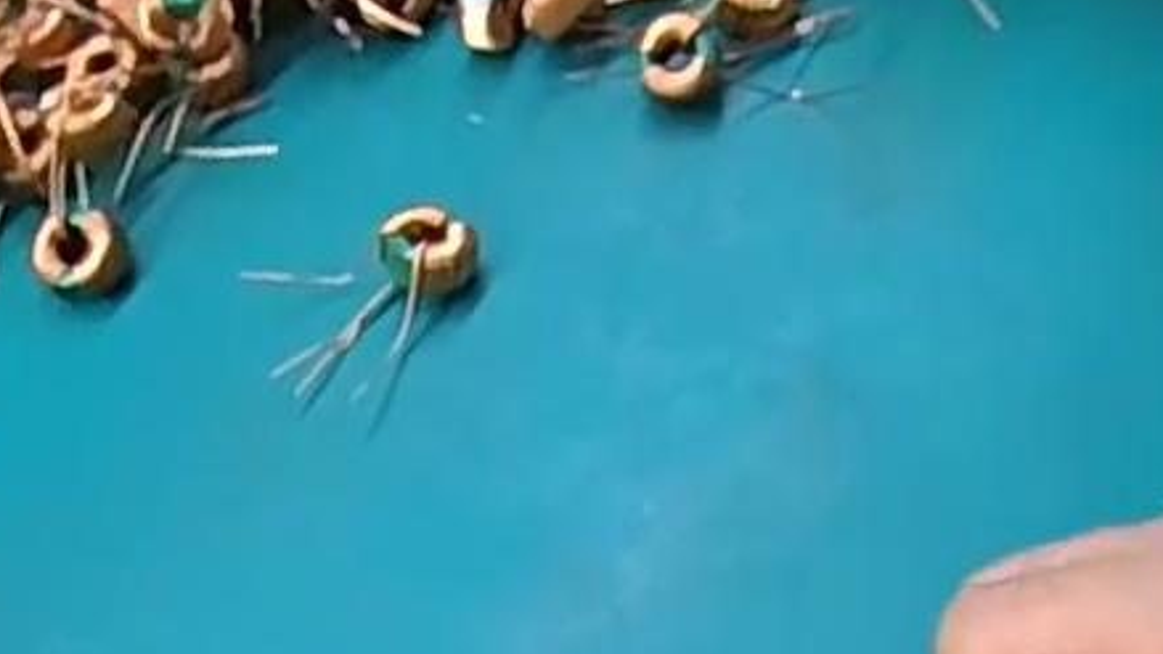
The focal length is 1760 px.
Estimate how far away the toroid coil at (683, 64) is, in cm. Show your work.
Endpoints: (678, 10), (678, 106)
True span ≈ 2.4 cm
Apparent span = 106 - 10 = 96 px
Depth = focal length × true span / apparent span = 1760 × 2.4 / 96 = 44.0 cm
